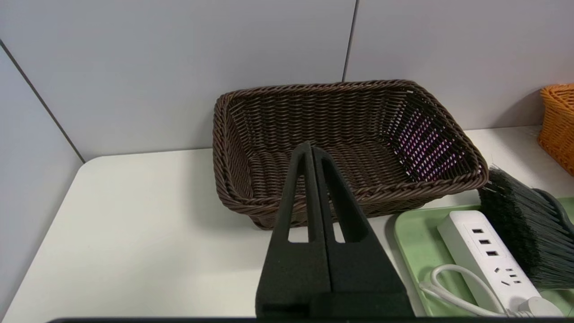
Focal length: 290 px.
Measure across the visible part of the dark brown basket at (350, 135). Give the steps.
Physical span ≈ 29.8 cm
Edges: (214, 164), (465, 134)
Span in the image = √((465 − 214)² + (164 − 134)²) = 253 px
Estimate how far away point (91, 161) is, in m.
0.449
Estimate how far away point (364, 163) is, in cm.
43.8
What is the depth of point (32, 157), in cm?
35.2
